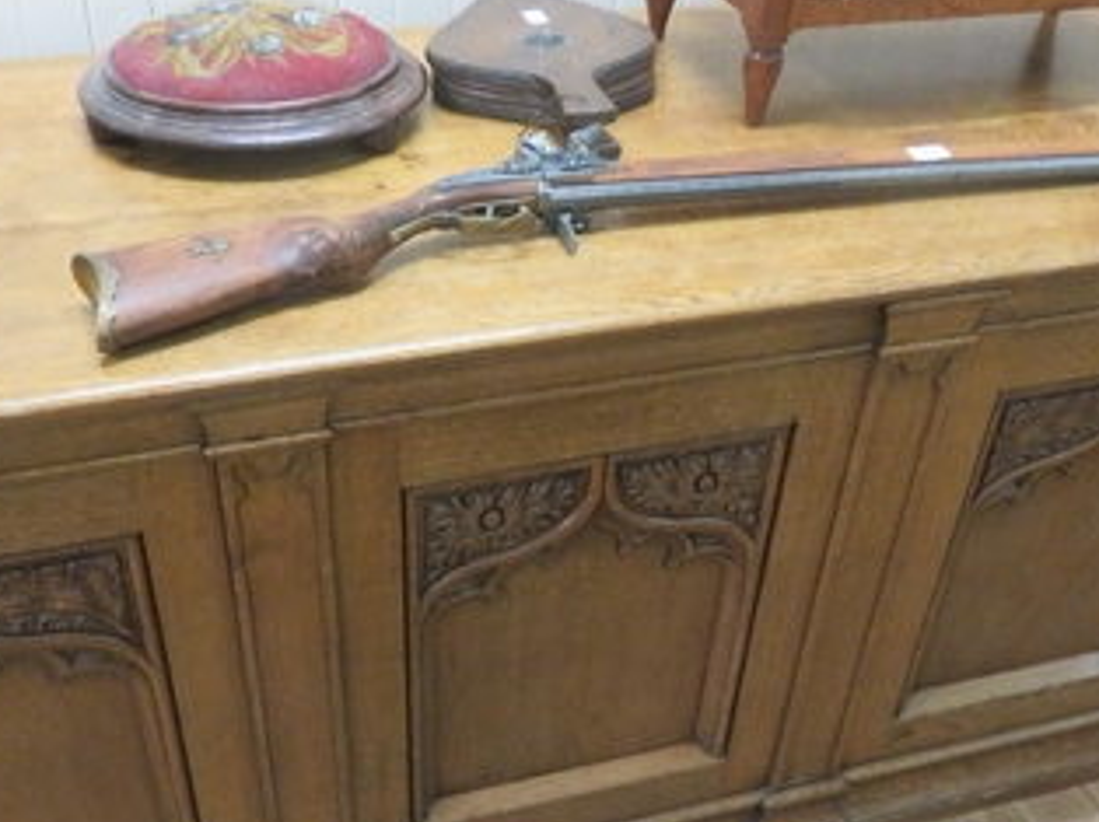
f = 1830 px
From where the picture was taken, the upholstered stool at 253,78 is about 168cm away.
